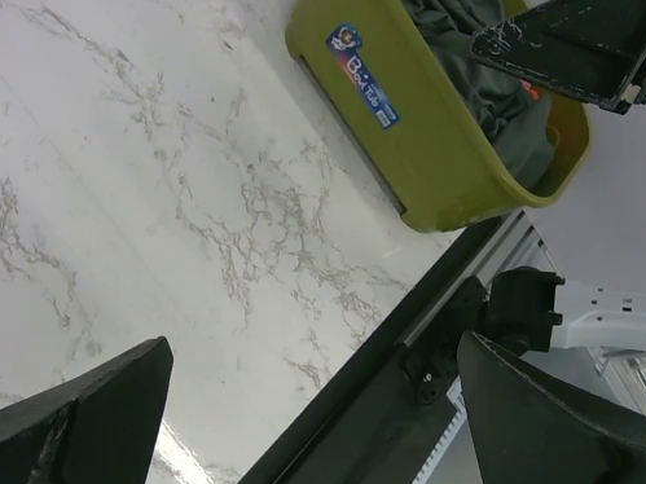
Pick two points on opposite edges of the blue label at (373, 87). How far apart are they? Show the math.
True size ≈ 11.7 cm
Endpoints: (337, 30), (396, 122)
Size in the image = sqrt((396 - 337)^2 + (122 - 30)^2) = 109 px
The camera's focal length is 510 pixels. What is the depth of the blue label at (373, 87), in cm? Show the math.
Depth = focal length * true size / size in the image = 510 * 11.7 / 109 = 54.7 cm
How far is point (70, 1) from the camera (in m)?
0.472
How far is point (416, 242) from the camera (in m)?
0.665
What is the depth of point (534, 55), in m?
0.263
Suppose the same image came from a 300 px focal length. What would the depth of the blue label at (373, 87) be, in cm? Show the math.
Depth = focal length * true size / size in the image = 300 * 11.7 / 109 = 32.2 cm
